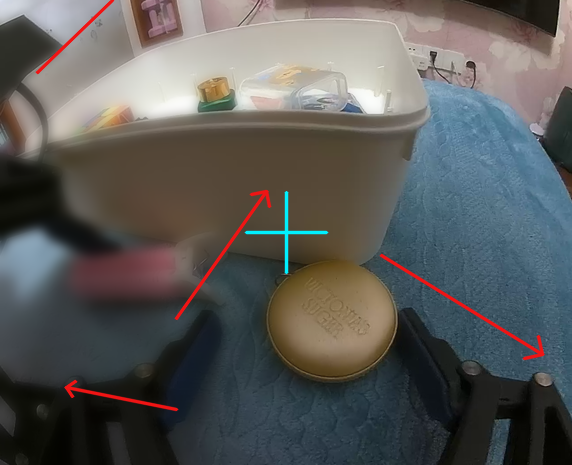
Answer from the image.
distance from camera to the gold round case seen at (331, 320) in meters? 0.099
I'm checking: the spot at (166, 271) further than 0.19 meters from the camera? no
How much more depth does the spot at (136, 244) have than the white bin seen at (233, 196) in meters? 0.053
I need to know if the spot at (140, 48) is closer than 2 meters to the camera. yes
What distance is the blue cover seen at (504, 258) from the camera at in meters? 0.119
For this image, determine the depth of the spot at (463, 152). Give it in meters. 0.184
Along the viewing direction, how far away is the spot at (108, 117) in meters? 0.204
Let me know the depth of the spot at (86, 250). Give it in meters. 0.123
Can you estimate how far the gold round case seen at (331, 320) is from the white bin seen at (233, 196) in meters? 0.061
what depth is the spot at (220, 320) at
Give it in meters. 0.121
